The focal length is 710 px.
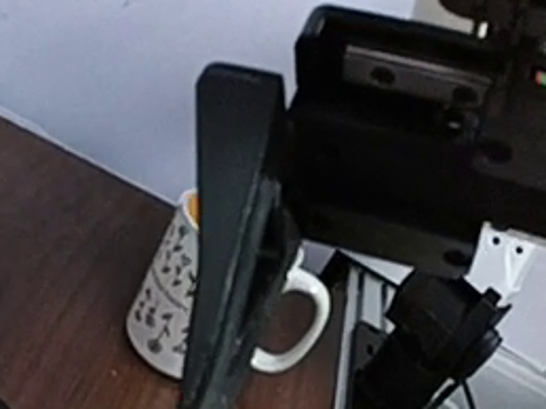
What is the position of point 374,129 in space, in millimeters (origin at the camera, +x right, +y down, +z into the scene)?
(25, -19, 176)

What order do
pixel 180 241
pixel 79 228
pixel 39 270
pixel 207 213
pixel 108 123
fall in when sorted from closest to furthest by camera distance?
pixel 207 213 < pixel 180 241 < pixel 39 270 < pixel 79 228 < pixel 108 123

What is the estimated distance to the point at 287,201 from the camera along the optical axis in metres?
0.19

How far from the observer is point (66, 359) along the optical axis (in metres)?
0.47

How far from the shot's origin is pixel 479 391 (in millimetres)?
693

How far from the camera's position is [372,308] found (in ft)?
2.42

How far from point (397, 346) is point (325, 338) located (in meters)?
0.10

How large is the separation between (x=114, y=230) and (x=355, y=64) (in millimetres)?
491

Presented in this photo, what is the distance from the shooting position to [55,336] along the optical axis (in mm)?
482

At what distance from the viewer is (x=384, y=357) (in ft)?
1.89

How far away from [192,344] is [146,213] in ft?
1.80

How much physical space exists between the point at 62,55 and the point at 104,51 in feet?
0.16

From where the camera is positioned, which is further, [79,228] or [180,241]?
[79,228]

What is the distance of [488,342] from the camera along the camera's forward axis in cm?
50.5

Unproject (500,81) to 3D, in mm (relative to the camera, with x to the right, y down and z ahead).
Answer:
(51, -29, 153)

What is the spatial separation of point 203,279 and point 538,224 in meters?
0.09

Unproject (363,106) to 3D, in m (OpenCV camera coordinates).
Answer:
(0.023, -0.025, 0.178)

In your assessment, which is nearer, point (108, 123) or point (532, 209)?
point (532, 209)

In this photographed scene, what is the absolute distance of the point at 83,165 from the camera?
700 mm

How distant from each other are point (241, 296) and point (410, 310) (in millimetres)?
395

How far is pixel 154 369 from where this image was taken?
1.637ft

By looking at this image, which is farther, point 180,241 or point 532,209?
point 180,241

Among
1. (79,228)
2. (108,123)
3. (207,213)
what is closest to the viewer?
(207,213)
